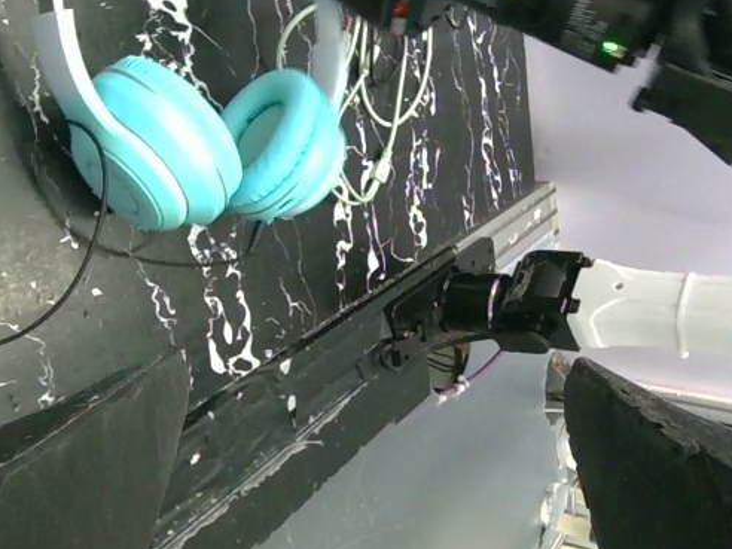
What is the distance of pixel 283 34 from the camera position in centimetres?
44.6

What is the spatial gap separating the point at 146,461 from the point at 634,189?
77.3 centimetres

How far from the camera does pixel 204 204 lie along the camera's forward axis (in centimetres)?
32.6

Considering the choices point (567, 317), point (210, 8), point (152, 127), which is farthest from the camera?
point (567, 317)

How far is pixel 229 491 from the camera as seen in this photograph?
0.446 metres

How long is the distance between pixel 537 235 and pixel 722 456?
77.0 cm

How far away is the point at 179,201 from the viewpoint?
1.029 feet

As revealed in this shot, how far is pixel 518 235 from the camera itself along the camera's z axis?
780mm

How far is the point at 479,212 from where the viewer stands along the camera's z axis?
0.706 m

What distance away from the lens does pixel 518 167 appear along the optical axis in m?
0.771

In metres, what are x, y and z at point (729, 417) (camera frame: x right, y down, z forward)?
(0.467, 0.183, 0.808)

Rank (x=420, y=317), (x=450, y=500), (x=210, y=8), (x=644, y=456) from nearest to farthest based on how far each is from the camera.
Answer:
(x=644, y=456), (x=210, y=8), (x=420, y=317), (x=450, y=500)

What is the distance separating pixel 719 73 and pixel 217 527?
0.403 metres

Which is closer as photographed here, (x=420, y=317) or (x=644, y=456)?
(x=644, y=456)

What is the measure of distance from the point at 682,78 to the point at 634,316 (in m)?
0.258

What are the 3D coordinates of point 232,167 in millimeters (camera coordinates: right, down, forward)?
(-68, -55, 331)

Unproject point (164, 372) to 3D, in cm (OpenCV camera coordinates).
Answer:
(-4.2, 2.1, 13.6)

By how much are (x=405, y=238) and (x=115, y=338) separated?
0.297 meters

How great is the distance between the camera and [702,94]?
29.5 centimetres

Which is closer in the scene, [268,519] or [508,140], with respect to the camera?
[268,519]

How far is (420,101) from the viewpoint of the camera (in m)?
0.593

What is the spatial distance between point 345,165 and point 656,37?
0.262 m

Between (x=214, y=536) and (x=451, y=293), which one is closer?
(x=214, y=536)
